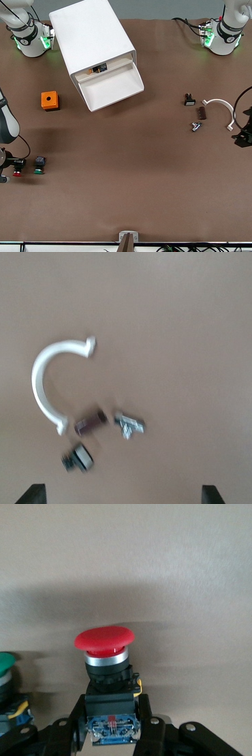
> Fingertips: closer than 290 mm to the white curved clip at pixel (x=38, y=378)? Return JSON.
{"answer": false}
